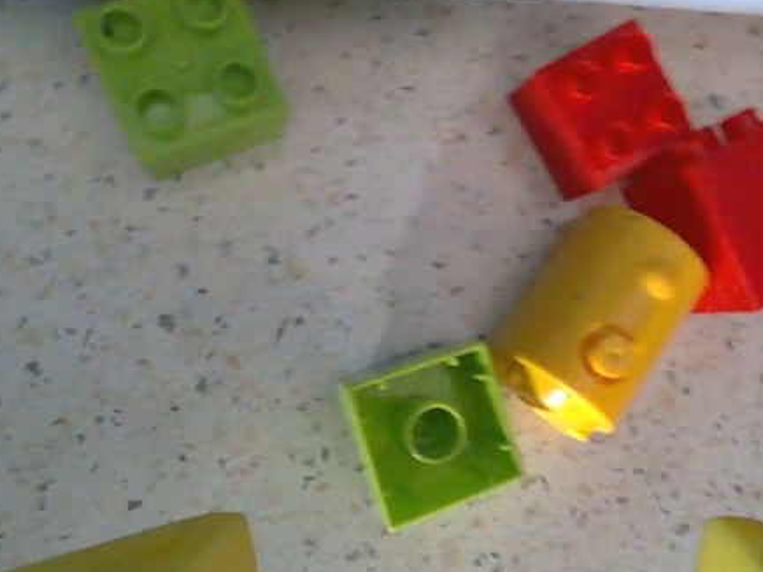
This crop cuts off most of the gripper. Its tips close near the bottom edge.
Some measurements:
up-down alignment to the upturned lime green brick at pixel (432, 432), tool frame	2.2 cm down.
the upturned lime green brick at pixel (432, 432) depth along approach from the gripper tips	5.4 cm.
